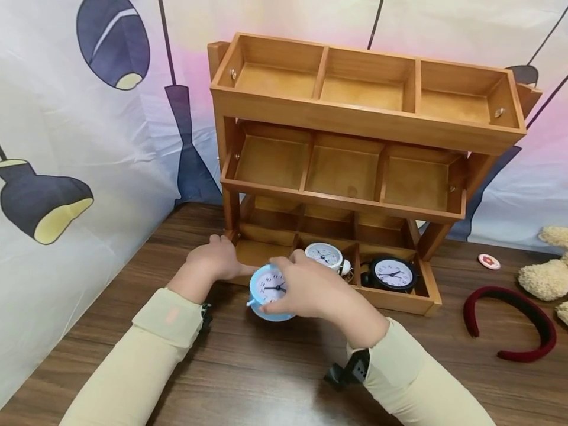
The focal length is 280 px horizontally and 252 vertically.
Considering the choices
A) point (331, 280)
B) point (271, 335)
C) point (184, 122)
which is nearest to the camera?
point (331, 280)

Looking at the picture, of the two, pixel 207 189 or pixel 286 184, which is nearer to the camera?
pixel 286 184

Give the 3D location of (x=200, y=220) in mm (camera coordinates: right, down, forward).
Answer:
(-197, 19, 676)

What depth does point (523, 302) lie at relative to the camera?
1.628 ft

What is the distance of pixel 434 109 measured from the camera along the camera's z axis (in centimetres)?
40.9

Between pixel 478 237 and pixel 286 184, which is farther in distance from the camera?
pixel 478 237

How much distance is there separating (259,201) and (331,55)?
1.387 ft

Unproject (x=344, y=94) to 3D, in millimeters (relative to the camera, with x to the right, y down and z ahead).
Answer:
(91, -199, 415)

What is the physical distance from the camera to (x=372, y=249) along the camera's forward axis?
1.967 feet

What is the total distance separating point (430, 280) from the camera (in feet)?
1.66

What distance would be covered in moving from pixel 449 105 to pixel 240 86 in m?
0.32

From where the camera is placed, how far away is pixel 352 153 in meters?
0.51

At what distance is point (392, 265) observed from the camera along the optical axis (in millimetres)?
547

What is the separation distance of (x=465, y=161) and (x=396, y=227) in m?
0.27

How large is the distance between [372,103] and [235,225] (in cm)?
36.4

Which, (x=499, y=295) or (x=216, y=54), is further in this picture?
(x=499, y=295)

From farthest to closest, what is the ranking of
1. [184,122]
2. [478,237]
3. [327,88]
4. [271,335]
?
[478,237]
[184,122]
[271,335]
[327,88]

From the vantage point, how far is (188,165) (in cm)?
60.5

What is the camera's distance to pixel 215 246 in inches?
18.75

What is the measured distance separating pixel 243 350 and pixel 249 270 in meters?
0.14

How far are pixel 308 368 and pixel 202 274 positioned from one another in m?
0.23

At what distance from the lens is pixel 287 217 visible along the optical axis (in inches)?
28.39

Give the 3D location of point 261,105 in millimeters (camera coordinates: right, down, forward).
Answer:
(-29, -155, 363)
